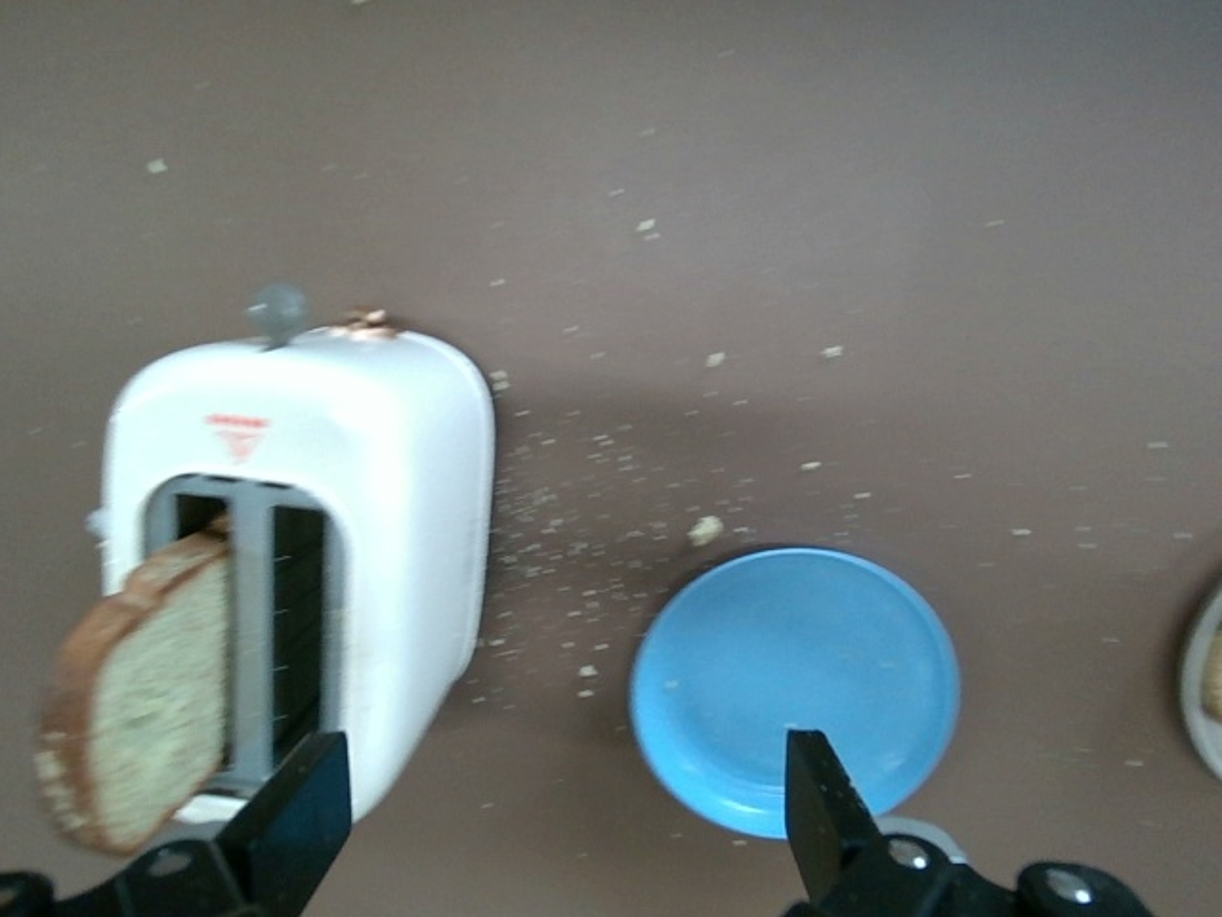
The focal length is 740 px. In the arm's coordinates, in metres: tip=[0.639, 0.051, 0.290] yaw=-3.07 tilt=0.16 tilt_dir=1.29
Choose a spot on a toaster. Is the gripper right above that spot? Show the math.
Toaster: pixel (337, 440)
Spot straight below the gripper: (626, 454)
Gap right in the picture ≈ -0.107 m
Gap up in the picture ≈ 0.043 m
Picture right, in the arm's axes = (cos(yaw), sin(yaw)) = (cos(-3.07), sin(-3.07)) = (-0.997, -0.072)
Picture up, in the arm's axes = (-sin(yaw), cos(yaw)) = (0.072, -0.997)
Move = gap right · picture right + gap up · picture up = -0.107 · (-0.997, -0.072) + 0.043 · (0.072, -0.997) = (0.110, -0.035) m
Target = tip + move = (0.639, 0.051) + (0.110, -0.035) = (0.749, 0.016) m
Length of the move = √(0.110² + (-0.035)²) = 0.115 m
Lined up (within 0.02 m)? 0.115 ≥ 0.02, so no
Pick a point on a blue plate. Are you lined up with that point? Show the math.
Blue plate: pixel (791, 639)
Spot straight below the gripper: (626, 454)
Gap right in the picture ≈ 0.102 m
Gap up in the picture ≈ -0.119 m
Picture right, in the arm's axes = (cos(yaw), sin(yaw)) = (cos(-3.07), sin(-3.07)) = (-0.997, -0.072)
Picture up, in the arm's axes = (-sin(yaw), cos(yaw)) = (0.072, -0.997)
Move = gap right · picture right + gap up · picture up = 0.102 · (-0.997, -0.072) + (-0.119) · (0.072, -0.997) = (-0.110, 0.111) m
Target = tip + move = (0.639, 0.051) + (-0.110, 0.111) = (0.529, 0.162) m
Length of the move = √((-0.110)² + 0.111²) = 0.156 m
Lined up (within 0.02 m)? 0.156 ≥ 0.02, so no
